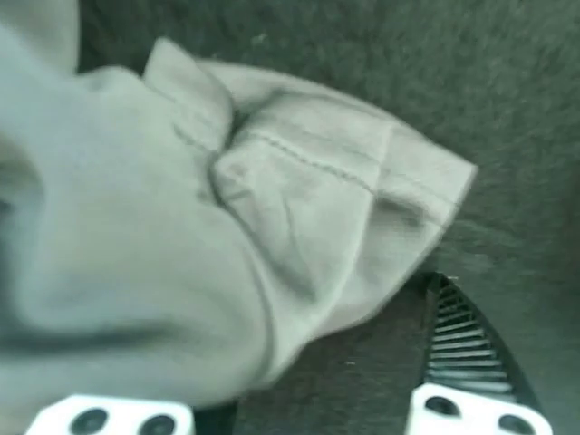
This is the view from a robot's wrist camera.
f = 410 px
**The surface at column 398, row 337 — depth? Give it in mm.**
About 155 millimetres.

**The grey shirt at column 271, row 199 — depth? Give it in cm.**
About 12.4 centimetres.

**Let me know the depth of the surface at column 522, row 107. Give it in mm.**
About 112 millimetres.

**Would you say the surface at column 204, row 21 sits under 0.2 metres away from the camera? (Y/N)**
Y.

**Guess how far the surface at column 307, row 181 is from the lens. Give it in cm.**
About 12.2 centimetres.

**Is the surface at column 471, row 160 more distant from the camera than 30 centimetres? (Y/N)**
N.

